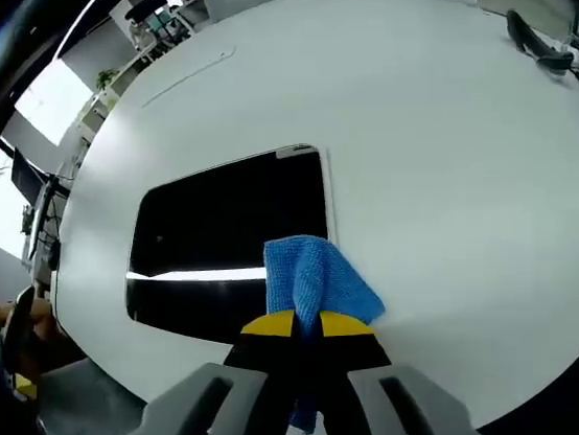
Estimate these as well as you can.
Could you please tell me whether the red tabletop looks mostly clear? The tabletop is actually white rather than red, and it looks mostly clear.
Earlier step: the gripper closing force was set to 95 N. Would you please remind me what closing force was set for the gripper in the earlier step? The gripper closing force was set to 95 N.
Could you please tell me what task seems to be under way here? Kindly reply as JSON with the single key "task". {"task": "wiping a tablet-like device with a cloth"}
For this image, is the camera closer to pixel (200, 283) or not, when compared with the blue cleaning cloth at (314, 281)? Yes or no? no
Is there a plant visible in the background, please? Yes, there is.
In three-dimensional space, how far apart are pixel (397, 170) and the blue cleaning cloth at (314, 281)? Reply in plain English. It comes to 10.5 centimetres.
